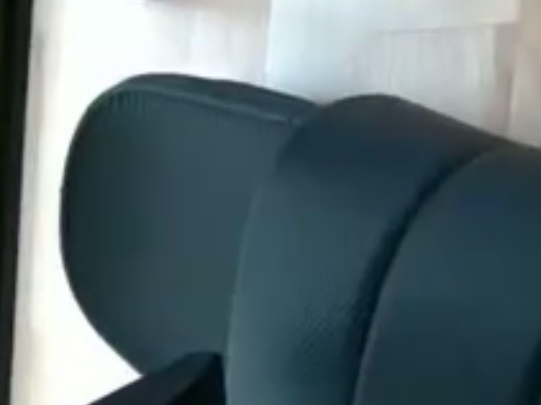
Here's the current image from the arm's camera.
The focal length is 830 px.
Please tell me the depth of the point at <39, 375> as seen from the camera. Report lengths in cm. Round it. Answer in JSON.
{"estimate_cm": 40}
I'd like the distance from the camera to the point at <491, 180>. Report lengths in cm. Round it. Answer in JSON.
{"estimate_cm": 11}
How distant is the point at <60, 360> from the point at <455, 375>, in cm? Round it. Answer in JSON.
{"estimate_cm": 30}
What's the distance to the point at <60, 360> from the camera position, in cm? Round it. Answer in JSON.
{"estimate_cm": 38}
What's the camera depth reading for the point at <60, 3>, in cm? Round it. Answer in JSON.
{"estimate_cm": 39}
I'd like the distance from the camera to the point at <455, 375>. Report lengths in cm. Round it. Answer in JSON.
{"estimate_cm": 11}
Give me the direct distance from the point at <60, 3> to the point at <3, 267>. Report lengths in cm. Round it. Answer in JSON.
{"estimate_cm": 14}
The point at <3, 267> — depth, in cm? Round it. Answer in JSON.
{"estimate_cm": 45}
